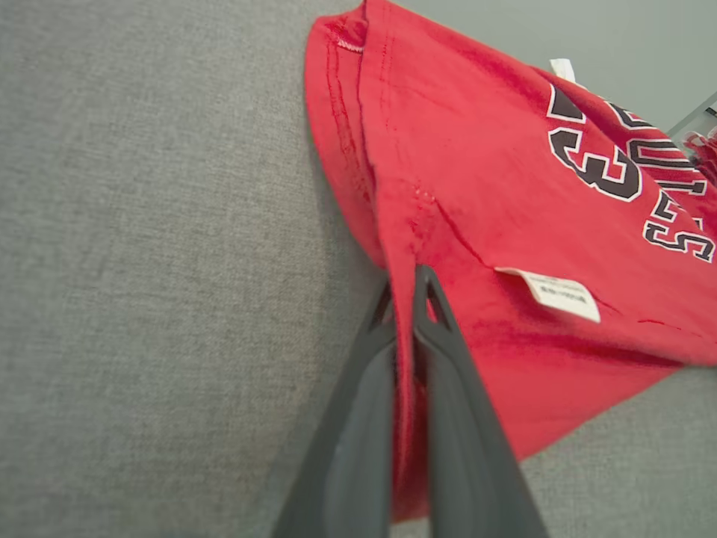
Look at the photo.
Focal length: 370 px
Is the separation between the point at (557, 462) and the camera under 22cm? (yes/no)
Yes
I'd like to know the distance between the red cloth at pixel (485, 223) and the point at (205, 363).
12.1cm
What is the distance between the camera and the point at (533, 149)?
20.1cm
Which has the larger distance to the camera, the point at (670, 187) or the red cloth at pixel (485, 223)?
The point at (670, 187)
